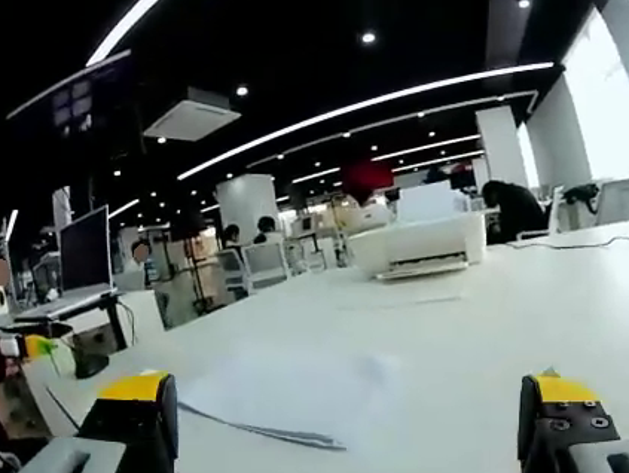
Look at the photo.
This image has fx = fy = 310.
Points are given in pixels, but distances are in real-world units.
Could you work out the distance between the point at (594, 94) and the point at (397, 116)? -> My estimate is 3.28 m.
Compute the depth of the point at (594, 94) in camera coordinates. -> Its depth is about 2.35 m.
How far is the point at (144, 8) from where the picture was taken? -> It's about 1.37 m away.
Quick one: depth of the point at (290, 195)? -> I'd estimate 5.78 m.
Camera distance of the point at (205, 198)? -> Its depth is about 5.66 m.
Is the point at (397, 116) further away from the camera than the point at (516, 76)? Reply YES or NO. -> YES
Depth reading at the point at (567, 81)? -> Close to 2.96 m.
